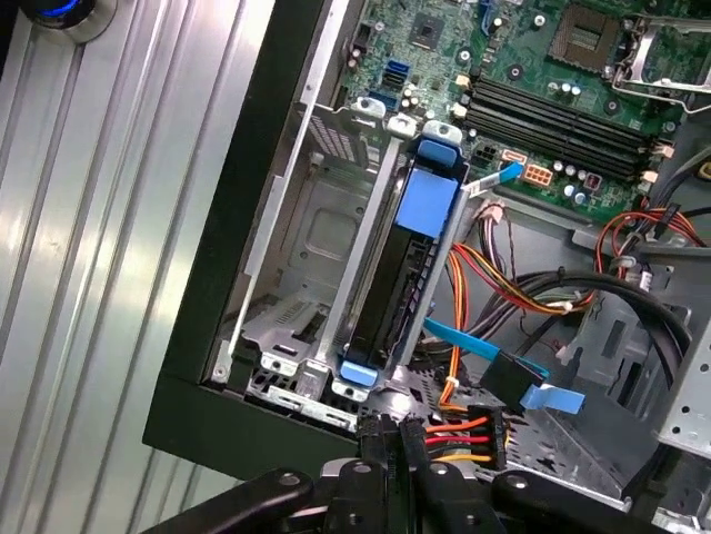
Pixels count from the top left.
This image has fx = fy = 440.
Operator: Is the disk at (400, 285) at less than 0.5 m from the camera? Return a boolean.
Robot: True
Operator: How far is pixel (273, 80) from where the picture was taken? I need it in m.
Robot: It's roughly 0.177 m from the lens.
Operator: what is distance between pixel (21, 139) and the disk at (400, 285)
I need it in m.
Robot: They're about 0.359 m apart.
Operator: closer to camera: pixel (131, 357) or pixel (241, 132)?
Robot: Pixel (241, 132) is nearer.
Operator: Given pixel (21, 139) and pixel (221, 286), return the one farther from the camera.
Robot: pixel (21, 139)
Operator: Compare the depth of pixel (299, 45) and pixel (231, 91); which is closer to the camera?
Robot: Pixel (299, 45) is closer.
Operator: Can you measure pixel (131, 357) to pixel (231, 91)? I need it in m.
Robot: About 0.237 m, straight-line.
